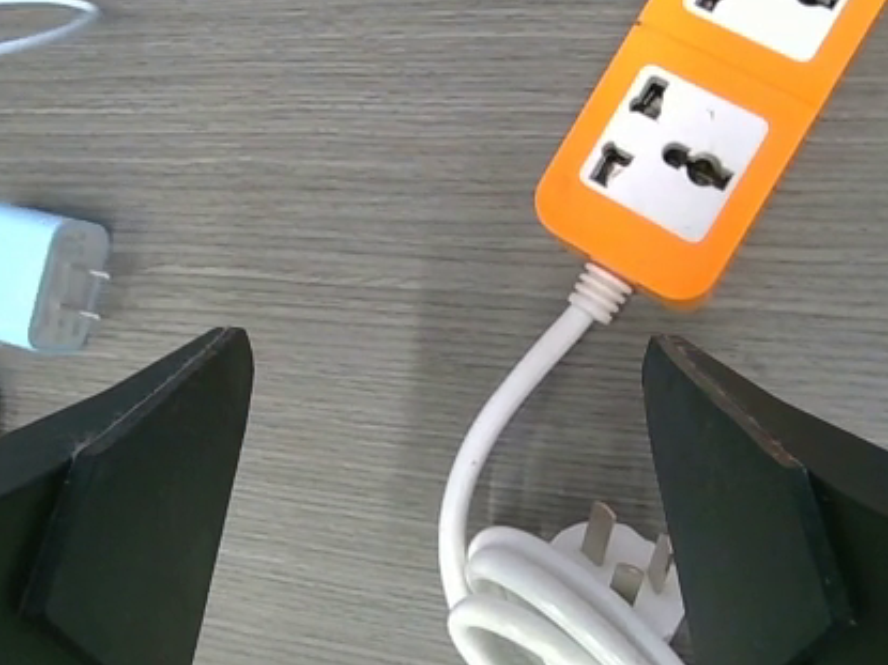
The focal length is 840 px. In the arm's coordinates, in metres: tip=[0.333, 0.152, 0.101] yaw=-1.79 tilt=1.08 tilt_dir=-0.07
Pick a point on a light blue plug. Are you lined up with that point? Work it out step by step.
Light blue plug: at (16, 274)
Going straight down, the gripper lands at: (524, 377)
Error right in the image ≈ -0.151 m
Error up in the image ≈ 0.030 m
Image right, in the arm's axes = (cos(yaw), sin(yaw)) = (cos(-1.79), sin(-1.79)) = (-0.217, -0.976)
Image up, in the arm's axes = (-sin(yaw), cos(yaw)) = (0.976, -0.217)
Move = error right × image right + error up × image up = -0.151 × (-0.217, -0.976) + 0.030 × (0.976, -0.217) = (0.062, 0.141) m
New position = tip + move = (0.333, 0.152) + (0.062, 0.141) = (0.395, 0.293) m
Distance to move = √(0.062² + 0.141²) = 0.154 m
Lined up (within 0.02 m)? 0.154 ≥ 0.02, so no
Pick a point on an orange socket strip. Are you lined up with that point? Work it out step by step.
Orange socket strip: at (709, 97)
Going straight down, the gripper lands at: (524, 377)
Error right in the image ≈ 0.049 m
Error up in the image ≈ 0.064 m
Image right, in the arm's axes = (cos(yaw), sin(yaw)) = (cos(-1.79), sin(-1.79)) = (-0.217, -0.976)
Image up, in the arm's axes = (-sin(yaw), cos(yaw)) = (0.976, -0.217)
Move = error right × image right + error up × image up = 0.049 × (-0.217, -0.976) + 0.064 × (0.976, -0.217) = (0.052, -0.062) m
New position = tip + move = (0.333, 0.152) + (0.052, -0.062) = (0.385, 0.090) m
Distance to move = √(0.052² + (-0.062)²) = 0.081 m
Lined up (within 0.02 m)? 0.081 ≥ 0.02, so no
